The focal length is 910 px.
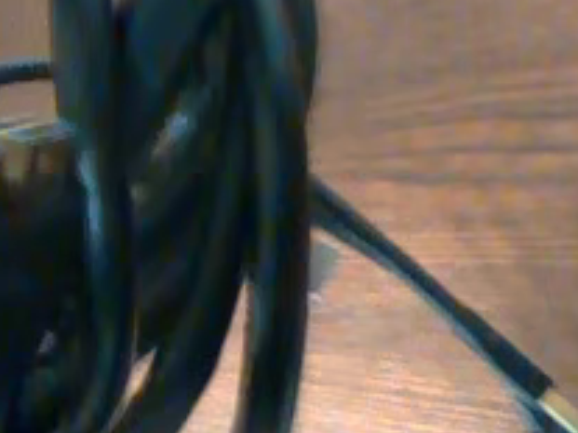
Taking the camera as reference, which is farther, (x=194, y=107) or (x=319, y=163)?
(x=319, y=163)

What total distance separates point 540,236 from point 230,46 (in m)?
0.19

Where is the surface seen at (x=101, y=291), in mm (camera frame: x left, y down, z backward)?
(18, 8, -92)

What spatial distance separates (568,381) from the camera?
0.25 m

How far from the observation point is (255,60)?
3.72 inches

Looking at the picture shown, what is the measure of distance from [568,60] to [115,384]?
222 millimetres

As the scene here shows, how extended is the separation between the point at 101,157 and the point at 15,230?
0.035ft

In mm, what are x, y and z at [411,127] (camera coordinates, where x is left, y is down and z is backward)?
(-44, -31, -318)

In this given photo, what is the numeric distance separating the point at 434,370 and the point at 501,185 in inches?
2.45

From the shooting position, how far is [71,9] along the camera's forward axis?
0.09 m

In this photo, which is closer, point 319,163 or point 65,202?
point 65,202

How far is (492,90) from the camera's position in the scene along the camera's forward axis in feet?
0.97

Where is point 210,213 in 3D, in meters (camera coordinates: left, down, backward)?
(0.008, 0.000, -0.096)

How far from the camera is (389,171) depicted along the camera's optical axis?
320 mm

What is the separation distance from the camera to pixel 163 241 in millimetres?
96

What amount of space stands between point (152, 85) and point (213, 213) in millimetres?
15

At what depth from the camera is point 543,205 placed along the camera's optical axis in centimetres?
27.2

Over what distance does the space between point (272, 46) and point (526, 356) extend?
192 millimetres

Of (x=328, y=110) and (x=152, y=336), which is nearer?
(x=152, y=336)

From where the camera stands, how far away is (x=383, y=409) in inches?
11.60

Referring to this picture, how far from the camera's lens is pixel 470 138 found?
0.979 ft
